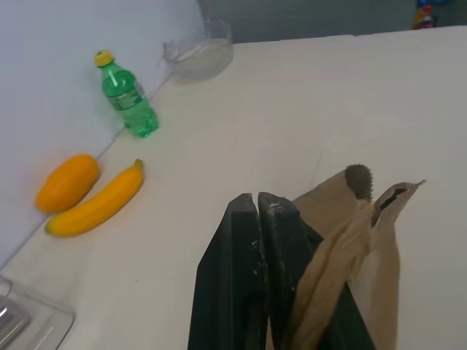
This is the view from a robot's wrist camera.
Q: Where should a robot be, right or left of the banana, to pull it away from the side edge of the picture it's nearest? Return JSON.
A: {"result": "right"}
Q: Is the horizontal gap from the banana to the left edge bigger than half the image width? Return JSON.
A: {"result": "no"}
